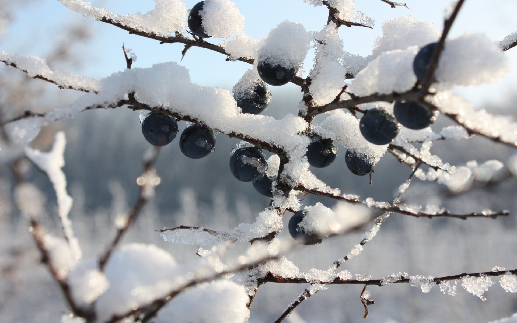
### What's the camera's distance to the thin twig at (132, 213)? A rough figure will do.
about 9 centimetres

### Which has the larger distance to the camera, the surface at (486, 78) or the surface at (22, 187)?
the surface at (486, 78)

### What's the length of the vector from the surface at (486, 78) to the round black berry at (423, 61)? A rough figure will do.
about 2 centimetres

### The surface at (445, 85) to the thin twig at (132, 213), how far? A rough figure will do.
about 10 centimetres

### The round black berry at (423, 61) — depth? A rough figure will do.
about 12 centimetres

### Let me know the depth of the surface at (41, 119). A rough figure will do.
about 14 centimetres

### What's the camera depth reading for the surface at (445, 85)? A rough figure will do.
about 12 centimetres

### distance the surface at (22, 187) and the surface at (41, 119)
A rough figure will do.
about 6 centimetres

